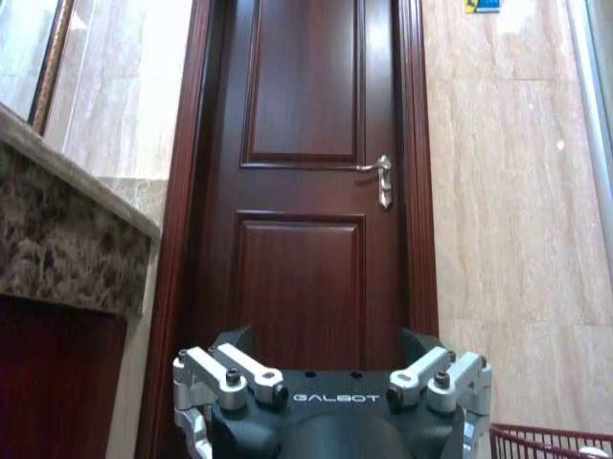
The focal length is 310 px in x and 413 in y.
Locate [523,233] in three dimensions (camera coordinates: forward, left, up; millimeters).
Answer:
(931, -637, -2)

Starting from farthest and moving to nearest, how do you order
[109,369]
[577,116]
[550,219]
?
[577,116]
[550,219]
[109,369]

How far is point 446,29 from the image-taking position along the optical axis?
3.621ft

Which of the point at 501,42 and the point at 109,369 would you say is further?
the point at 501,42

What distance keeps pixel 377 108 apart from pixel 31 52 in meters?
1.263

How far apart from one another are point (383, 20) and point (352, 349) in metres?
0.964

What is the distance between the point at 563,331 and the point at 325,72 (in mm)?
997

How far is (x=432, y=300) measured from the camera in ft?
2.889

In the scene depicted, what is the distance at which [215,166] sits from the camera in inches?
44.48

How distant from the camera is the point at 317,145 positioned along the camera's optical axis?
1137mm

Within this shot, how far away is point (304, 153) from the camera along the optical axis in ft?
3.712

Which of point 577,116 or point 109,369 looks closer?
point 109,369

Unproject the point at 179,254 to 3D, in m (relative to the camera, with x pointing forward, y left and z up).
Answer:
(0.954, 0.405, -0.050)

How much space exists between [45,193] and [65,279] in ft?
0.466

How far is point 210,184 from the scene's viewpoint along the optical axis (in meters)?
1.116

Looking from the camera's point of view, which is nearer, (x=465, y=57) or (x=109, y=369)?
(x=109, y=369)

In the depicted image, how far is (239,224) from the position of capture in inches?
42.61

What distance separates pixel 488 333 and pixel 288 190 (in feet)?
2.306

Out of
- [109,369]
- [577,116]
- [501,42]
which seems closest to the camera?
[109,369]

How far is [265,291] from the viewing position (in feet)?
3.386

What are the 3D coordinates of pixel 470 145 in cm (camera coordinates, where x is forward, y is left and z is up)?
(100.3, -51.5, 21.2)

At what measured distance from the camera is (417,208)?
0.950m

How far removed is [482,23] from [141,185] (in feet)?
4.100
